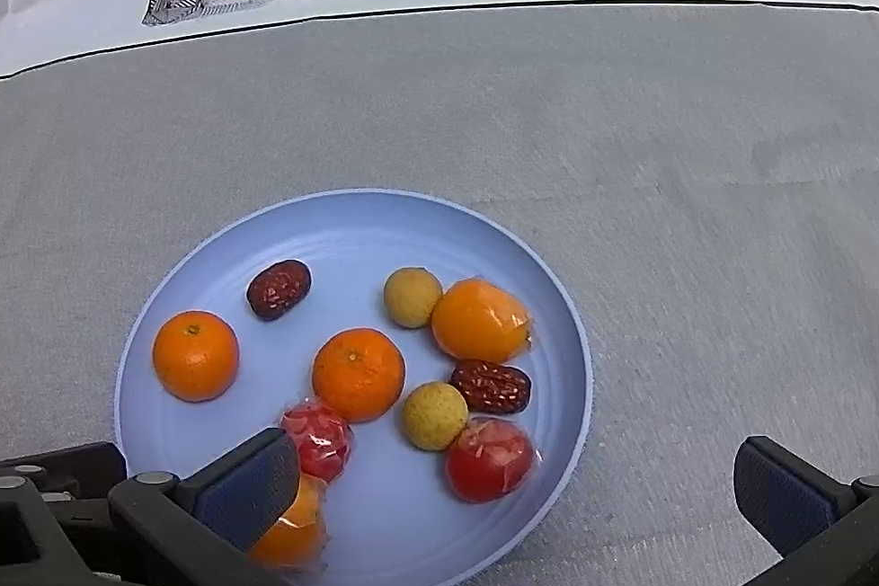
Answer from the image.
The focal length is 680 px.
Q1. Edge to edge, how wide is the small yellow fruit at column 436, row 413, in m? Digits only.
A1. 0.029

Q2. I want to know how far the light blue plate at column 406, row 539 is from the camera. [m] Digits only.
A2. 0.244

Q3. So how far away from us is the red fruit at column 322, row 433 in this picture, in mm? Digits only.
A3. 244

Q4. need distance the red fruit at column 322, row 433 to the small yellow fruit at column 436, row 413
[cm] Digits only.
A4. 4.5

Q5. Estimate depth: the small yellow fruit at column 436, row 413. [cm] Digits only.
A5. 25.8

